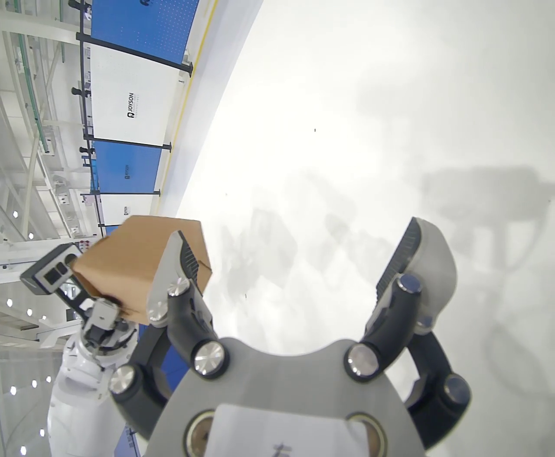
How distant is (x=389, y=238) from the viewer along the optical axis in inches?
7.38

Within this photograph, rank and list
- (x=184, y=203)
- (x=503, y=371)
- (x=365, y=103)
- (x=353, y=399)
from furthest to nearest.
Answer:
(x=184, y=203), (x=365, y=103), (x=503, y=371), (x=353, y=399)

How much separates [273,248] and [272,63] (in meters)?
0.277

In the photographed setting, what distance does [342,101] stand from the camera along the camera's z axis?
21.8 cm

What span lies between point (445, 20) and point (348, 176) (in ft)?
0.458

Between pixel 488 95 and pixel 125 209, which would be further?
pixel 125 209

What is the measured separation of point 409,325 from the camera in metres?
0.068

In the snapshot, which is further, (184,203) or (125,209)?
(125,209)

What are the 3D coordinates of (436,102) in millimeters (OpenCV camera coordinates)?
(117, -89, 155)

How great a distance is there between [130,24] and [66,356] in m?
3.207

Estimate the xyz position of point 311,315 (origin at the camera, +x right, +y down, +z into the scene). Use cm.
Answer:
(3.6, 12.2, 26.4)

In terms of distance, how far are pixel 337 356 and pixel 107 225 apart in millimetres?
5842

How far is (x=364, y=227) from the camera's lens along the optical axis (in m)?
0.205

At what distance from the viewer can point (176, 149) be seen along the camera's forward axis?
346.5cm

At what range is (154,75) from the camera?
8.599ft

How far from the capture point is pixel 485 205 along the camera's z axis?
0.448ft

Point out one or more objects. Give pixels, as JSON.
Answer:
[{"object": "ceiling lamps", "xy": [14, 214]}]

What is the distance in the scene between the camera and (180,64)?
259.8cm
